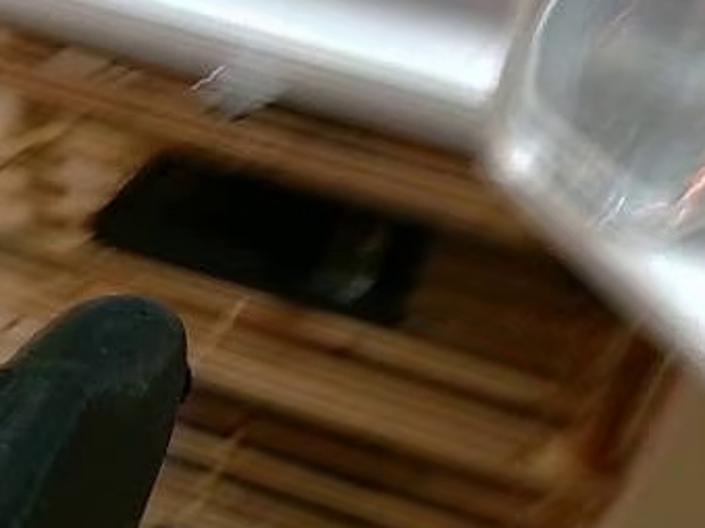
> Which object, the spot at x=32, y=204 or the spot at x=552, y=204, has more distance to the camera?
The spot at x=32, y=204
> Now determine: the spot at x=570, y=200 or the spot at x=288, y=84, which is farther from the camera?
The spot at x=288, y=84
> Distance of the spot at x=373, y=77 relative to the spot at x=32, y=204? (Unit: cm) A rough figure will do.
Roughly 38cm
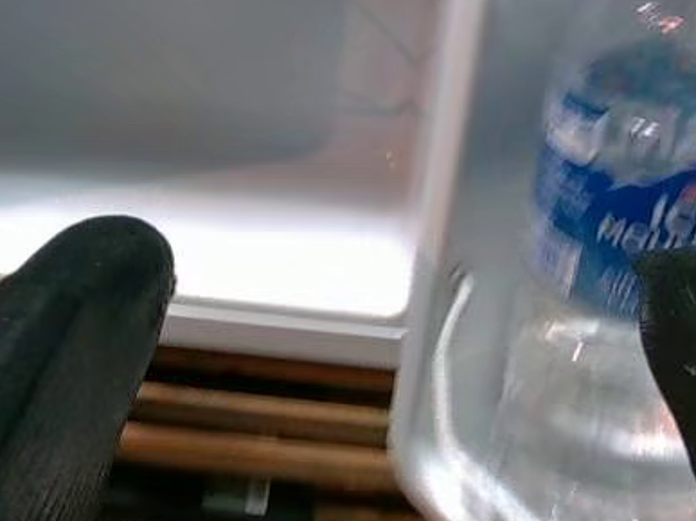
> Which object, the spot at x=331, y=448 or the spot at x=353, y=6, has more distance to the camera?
The spot at x=353, y=6
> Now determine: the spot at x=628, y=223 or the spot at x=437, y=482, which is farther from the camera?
The spot at x=437, y=482
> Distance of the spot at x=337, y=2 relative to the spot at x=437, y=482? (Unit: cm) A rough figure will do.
Roughly 37cm
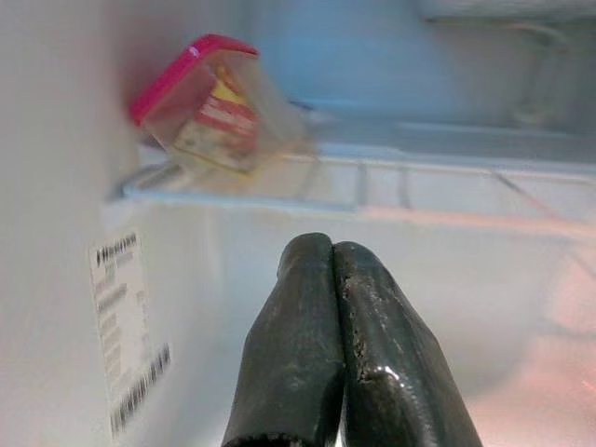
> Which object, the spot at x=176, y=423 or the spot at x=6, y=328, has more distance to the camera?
The spot at x=176, y=423
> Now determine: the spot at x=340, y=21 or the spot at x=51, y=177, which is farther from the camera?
The spot at x=340, y=21
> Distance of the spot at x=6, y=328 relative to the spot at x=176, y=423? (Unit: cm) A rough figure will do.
Roughly 17cm
